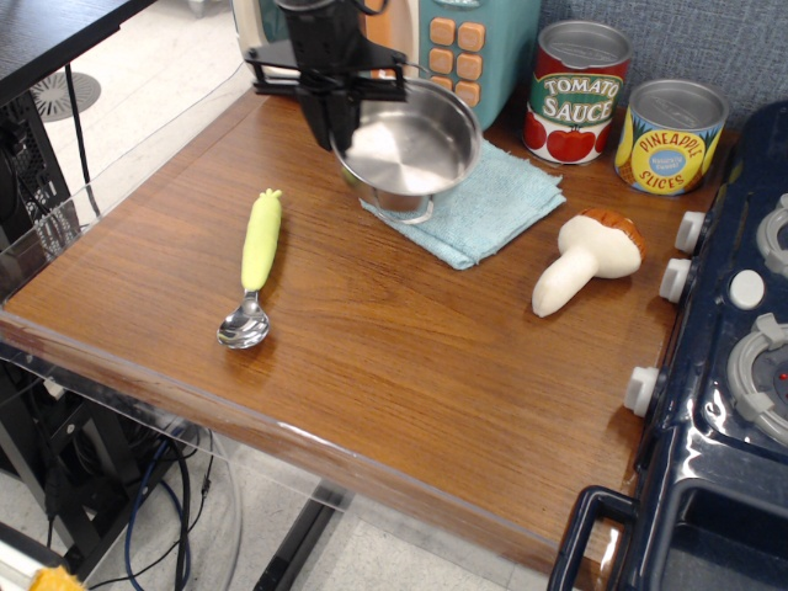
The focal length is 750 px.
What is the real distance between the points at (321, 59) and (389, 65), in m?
0.04
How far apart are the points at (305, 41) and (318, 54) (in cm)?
1.1
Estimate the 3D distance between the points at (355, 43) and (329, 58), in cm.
2.6
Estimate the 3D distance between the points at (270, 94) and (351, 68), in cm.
6.7
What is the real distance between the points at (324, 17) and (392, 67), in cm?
4.9
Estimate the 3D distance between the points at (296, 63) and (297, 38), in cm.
2.1
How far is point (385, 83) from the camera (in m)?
0.46
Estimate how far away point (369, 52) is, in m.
0.45
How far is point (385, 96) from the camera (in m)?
0.46
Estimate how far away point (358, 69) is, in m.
0.45
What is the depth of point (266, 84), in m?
0.48
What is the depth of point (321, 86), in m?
0.47
